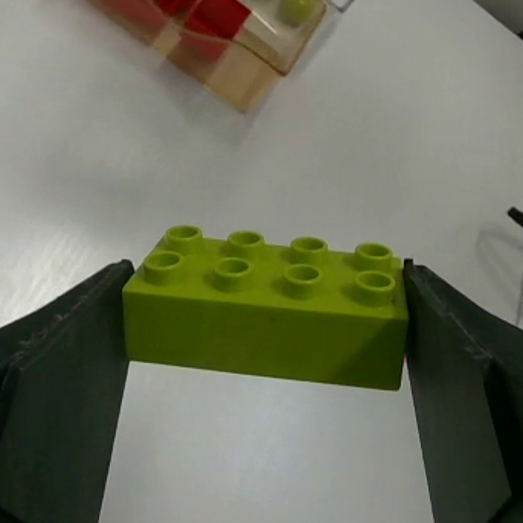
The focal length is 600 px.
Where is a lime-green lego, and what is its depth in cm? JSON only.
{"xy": [266, 311], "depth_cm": 13.0}
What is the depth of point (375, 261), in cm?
14.4
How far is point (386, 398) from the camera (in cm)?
41.7
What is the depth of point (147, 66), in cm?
41.8
